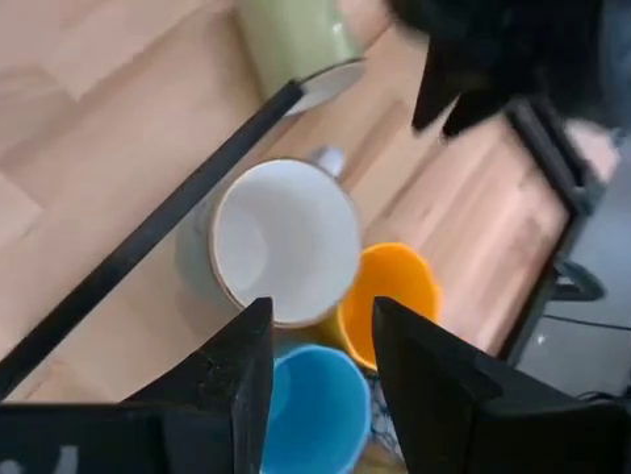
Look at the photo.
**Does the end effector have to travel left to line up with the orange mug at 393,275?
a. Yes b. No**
b

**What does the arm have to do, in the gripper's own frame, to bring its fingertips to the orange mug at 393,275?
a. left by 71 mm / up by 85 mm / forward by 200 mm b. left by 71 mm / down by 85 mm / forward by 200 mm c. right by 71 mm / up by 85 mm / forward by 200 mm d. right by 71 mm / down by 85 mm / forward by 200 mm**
d

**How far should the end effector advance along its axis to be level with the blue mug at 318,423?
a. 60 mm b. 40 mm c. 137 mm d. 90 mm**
c

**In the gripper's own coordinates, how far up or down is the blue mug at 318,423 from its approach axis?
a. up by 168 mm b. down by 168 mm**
b

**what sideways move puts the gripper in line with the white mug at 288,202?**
left by 10 mm

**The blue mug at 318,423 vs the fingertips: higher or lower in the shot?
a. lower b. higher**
a

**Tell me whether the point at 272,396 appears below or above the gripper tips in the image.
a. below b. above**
a

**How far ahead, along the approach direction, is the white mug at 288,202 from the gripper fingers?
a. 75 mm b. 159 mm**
b

